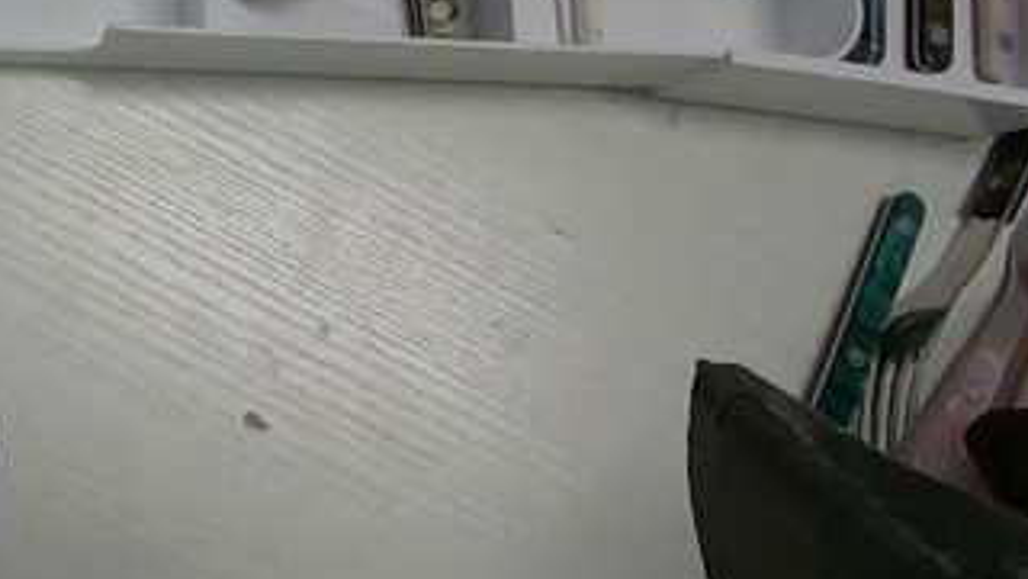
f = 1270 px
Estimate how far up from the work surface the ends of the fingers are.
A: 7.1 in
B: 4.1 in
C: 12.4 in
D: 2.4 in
A
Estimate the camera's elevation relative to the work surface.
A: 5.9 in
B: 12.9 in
B
